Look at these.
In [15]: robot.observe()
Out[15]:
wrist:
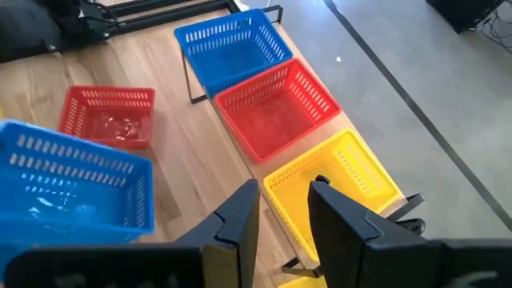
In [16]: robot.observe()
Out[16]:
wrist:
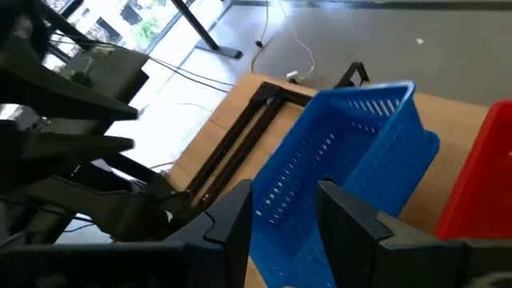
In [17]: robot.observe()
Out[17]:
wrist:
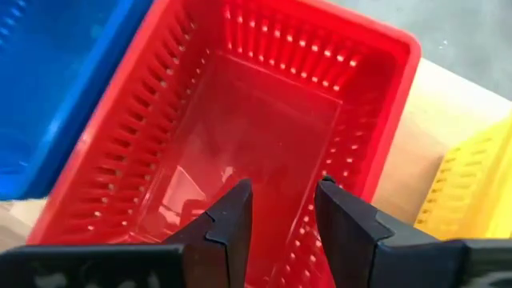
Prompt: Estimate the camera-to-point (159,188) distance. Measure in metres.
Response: The depth of point (159,188) is 0.2 meters.

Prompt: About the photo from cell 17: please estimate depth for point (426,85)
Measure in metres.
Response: Along the camera's viewing axis, point (426,85) is 0.2 meters out.

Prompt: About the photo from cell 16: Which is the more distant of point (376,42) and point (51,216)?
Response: Between point (51,216) and point (376,42), the one that lies farther from the camera is point (376,42).

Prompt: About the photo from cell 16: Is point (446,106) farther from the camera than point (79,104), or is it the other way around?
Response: Seen from the camera, of point (446,106) and point (79,104) the further one is point (446,106).

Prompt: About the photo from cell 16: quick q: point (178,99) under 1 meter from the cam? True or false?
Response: false

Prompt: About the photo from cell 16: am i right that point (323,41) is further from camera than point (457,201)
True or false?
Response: true

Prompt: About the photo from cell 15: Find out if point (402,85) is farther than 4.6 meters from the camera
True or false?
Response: false

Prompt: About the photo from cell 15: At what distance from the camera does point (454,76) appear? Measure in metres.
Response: Point (454,76) has a depth from the camera of 2.0 meters.

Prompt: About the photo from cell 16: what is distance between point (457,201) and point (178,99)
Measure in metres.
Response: Between point (457,201) and point (178,99), the distance is 2.5 meters.

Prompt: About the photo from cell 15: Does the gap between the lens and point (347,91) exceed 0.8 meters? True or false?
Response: true

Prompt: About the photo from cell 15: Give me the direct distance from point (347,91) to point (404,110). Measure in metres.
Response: The 3D distance between point (347,91) and point (404,110) comes to 0.4 meters.

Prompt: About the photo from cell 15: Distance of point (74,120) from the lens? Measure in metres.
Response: Along the camera's viewing axis, point (74,120) is 0.5 meters out.

